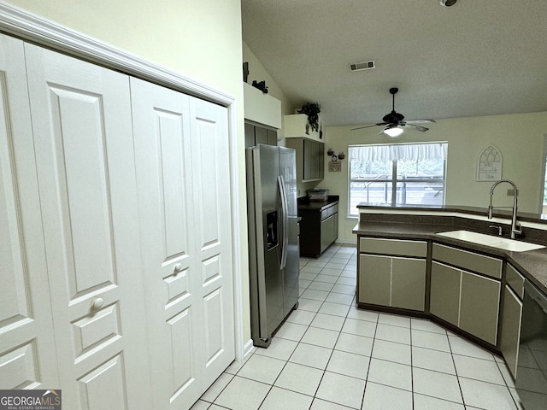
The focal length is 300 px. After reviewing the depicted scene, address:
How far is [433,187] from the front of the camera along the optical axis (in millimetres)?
5660

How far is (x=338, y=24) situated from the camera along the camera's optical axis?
3.12 m

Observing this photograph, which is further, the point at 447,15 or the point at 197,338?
the point at 447,15

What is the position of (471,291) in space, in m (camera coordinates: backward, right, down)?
(-2.48, 1.65, 0.72)

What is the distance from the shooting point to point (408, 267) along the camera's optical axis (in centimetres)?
296

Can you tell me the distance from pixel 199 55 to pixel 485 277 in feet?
8.75

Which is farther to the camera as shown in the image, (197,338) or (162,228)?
(197,338)

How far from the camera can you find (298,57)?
3824 millimetres

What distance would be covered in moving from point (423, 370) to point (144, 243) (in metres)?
2.17

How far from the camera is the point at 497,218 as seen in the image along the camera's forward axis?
9.21 feet

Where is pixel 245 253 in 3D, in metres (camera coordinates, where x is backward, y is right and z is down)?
(-2.42, -0.23, 0.39)

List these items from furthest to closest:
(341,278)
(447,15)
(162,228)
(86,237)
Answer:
(341,278)
(447,15)
(162,228)
(86,237)

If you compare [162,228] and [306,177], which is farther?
[306,177]

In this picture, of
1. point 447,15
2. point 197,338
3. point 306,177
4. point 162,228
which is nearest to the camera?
point 162,228

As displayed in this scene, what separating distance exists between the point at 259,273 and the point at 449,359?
1645 mm

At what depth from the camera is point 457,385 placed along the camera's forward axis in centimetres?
204

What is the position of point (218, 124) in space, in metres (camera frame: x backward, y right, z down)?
(-2.05, -0.38, -0.56)

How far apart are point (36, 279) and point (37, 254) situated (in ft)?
0.29

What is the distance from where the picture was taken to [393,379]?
2.12 meters

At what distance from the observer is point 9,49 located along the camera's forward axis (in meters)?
0.98

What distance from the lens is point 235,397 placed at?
6.48 feet

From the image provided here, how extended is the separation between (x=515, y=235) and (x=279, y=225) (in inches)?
82.0

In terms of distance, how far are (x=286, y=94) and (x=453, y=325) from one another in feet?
13.0
